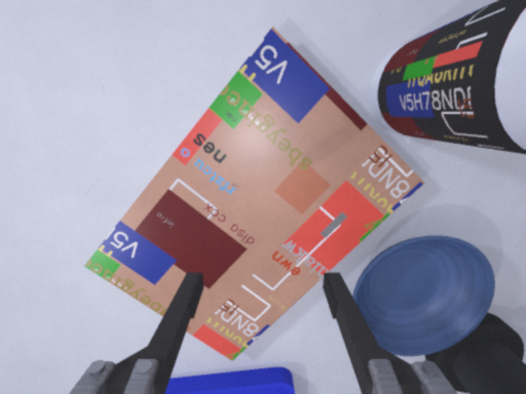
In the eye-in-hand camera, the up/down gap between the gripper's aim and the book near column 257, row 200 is 13mm up.
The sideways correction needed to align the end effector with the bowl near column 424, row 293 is 158mm to the right.
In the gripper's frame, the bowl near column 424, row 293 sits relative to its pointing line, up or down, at 88mm down.
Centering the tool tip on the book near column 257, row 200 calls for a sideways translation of 5mm to the left.
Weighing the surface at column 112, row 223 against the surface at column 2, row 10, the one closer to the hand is the surface at column 112, row 223.
